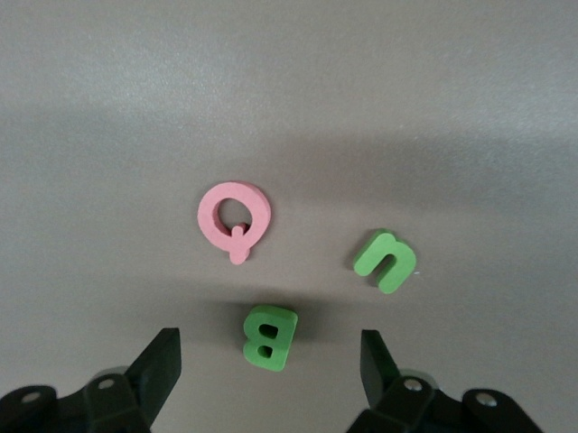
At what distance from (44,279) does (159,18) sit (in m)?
0.144

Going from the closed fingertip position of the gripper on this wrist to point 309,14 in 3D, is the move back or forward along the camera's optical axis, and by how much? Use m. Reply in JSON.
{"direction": "back", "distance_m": 0.019}

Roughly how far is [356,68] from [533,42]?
0.072 metres

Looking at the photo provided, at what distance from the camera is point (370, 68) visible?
14.8 centimetres

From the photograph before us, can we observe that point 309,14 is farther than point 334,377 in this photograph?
No

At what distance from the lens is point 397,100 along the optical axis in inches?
5.93

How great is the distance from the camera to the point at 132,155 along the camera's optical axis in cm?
16.5

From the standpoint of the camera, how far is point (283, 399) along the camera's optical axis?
7.60 inches

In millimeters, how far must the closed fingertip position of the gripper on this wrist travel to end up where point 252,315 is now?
20

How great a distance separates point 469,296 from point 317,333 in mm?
77

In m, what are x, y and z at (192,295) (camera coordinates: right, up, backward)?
(-0.051, -0.039, -0.181)

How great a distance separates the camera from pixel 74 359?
196mm

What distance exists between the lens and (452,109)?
150 mm

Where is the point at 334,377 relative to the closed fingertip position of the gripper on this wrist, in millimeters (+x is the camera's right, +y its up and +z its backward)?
(33, -22, -23)

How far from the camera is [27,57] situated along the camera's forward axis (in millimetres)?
157

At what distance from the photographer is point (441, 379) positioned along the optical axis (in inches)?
7.19

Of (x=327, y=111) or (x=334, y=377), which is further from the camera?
(x=334, y=377)

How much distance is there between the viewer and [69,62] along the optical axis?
156 millimetres

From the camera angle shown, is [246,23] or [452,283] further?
[452,283]

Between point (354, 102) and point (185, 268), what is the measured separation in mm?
114

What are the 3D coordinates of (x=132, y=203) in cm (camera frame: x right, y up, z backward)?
(-7.8, 0.8, -17.1)

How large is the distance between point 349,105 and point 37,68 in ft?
0.466

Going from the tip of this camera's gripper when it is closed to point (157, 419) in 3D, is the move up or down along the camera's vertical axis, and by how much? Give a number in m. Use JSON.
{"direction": "down", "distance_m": 0.054}

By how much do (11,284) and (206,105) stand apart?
145 millimetres

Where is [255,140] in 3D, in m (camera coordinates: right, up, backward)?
(-0.017, 0.036, -0.159)
